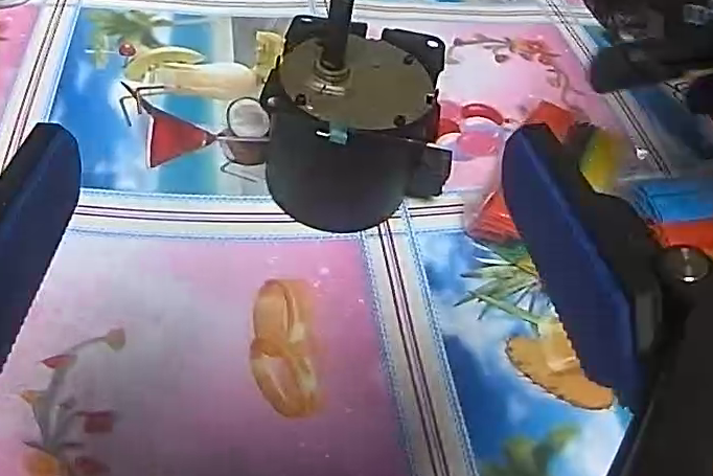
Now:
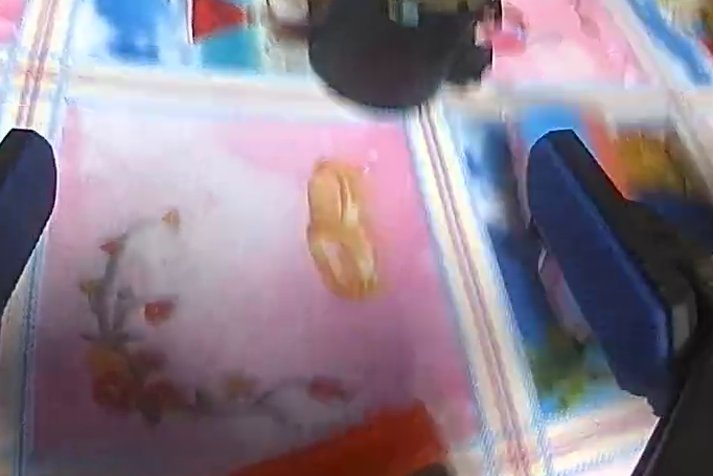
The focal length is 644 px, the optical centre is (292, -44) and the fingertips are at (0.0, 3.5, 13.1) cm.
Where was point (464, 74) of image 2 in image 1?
[426, 182]
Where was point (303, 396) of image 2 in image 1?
out of view
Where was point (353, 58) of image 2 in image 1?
[300, 176]
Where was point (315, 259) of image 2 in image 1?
[256, 376]
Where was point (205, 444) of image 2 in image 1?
out of view
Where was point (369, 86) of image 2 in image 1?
[318, 202]
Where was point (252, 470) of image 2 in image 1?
out of view
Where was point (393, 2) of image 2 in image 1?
[324, 123]
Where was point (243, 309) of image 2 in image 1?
[181, 423]
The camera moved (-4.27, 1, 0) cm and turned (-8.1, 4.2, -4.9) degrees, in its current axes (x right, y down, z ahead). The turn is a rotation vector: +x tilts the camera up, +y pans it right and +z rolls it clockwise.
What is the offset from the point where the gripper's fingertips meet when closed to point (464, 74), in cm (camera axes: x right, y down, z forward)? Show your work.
Same point in image 1: (426, 182)
Lens distortion: large, but it mostly cancels out here
With the camera's turn undone = (426, 182) rotated by (8.1, -4.2, 4.9) degrees = (358, 90)
Shift in x = 358 - 464 = -106 px
Pixels from centre = 358 - 292 = 66 px
Depth = (focal length * move right - pixels from centre * move ahead) / shift = (644 * (-4.27) - 66 * 0) / (-106) = (-2749.88 - 0) / (-106) = -2749.88 / (-106) = 25.9 cm
Right of the camera ~ 7.2 cm
Down from the camera ~ 4.9 cm
From the fingertips = (right, down, depth) - fingertips = (7.2, 4.9, 25.9) - (0.0, 3.5, 13.1) = (7.2, 1.4, 12.8) cm
Between the fingers? no
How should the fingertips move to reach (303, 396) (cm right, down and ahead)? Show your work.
Same point in image 1: out of view, so can't triangulate
Depth ~ 15.3 cm
Right of the camera ~ 0.3 cm
Down from the camera ~ 12.6 cm
From the fingertips = (right, down, depth) - fingertips = (0.3, 12.6, 15.3) - (0.0, 3.5, 13.1) = (0.3, 9.1, 2.2) cm
Between the fingers? no
